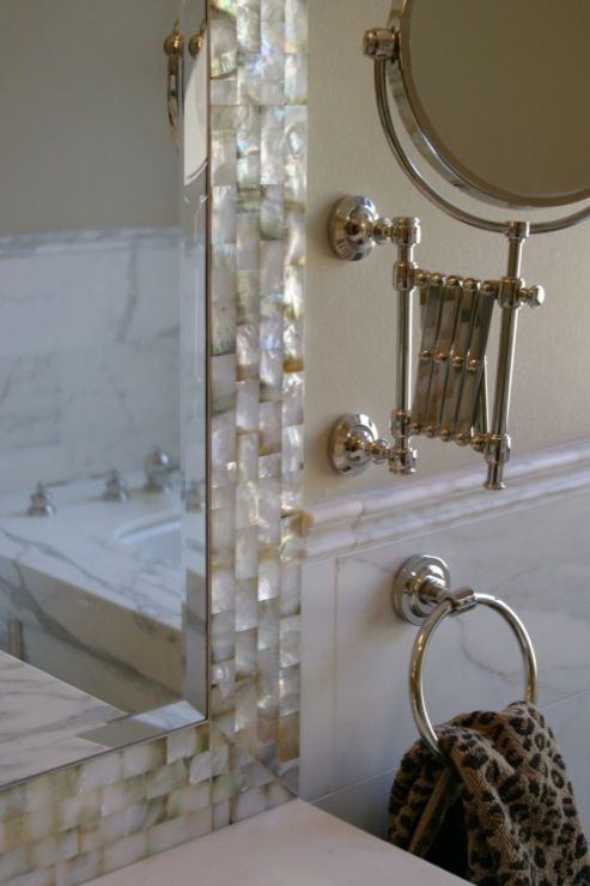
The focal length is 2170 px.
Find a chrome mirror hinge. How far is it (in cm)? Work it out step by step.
Location: (366, 229)
Edge pixels: (328, 225), (419, 234)
Size in pixels = √((419 − 328)² + (234 − 225)²) = 91 px
Physical size ≈ 7.6 cm
Distance from the camera = focal length × physical size ÷ size in pixels = 2170 × 7.6 ÷ 91 = 181.2 cm
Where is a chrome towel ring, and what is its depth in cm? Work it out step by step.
Location: (430, 612)
Edge pixels: (420, 554), (439, 753)
Size in pixels = √((439 − 420)² + (753 − 554)²) = 200 px
Physical size ≈ 17.5 cm
Distance from the camera = focal length × physical size ÷ size in pixels = 2170 × 17.5 ÷ 200 = 189.9 cm
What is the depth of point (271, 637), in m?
1.810
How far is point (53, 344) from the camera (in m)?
1.616
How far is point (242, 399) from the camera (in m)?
1.751
